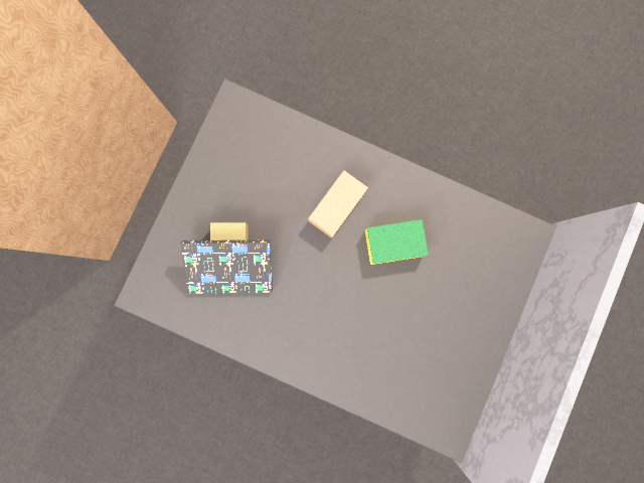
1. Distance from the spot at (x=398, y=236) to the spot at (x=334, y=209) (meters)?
0.141m
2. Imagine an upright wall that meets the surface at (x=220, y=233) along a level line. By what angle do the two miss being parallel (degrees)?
90 deg
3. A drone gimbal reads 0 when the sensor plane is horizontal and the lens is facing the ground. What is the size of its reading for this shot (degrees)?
5 deg
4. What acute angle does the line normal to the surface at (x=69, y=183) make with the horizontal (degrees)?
0 deg
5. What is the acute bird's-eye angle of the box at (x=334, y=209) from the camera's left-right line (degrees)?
54 deg
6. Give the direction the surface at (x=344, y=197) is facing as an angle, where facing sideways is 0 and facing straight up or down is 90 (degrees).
90 deg
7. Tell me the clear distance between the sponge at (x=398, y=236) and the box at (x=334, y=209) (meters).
0.047m
